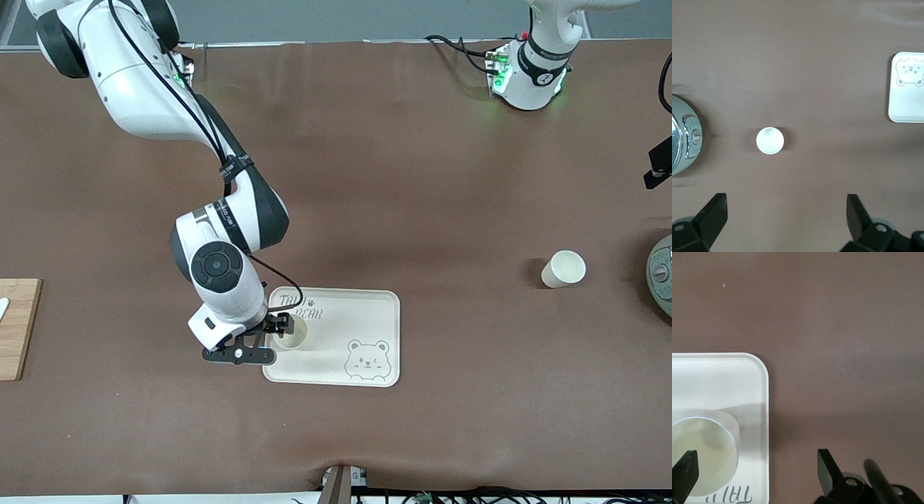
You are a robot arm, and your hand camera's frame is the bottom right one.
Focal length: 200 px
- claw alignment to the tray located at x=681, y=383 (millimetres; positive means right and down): -107, -41
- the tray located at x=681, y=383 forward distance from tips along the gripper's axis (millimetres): 111
